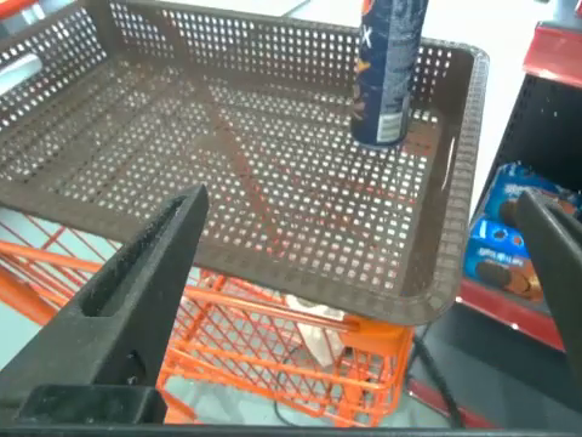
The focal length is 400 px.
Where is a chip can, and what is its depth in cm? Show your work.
Position in the image: (384, 73)
Edge pixels: (355, 66), (414, 76)
Apparent span = √((414 − 355)² + (76 − 66)²) = 60 px
True span ≈ 5.6 cm
Distance = focal length × true span / apparent span = 400 × 5.6 / 60 = 37.3 cm
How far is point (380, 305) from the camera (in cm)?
25.0
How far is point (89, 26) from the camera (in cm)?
51.6
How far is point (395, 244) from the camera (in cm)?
35.0
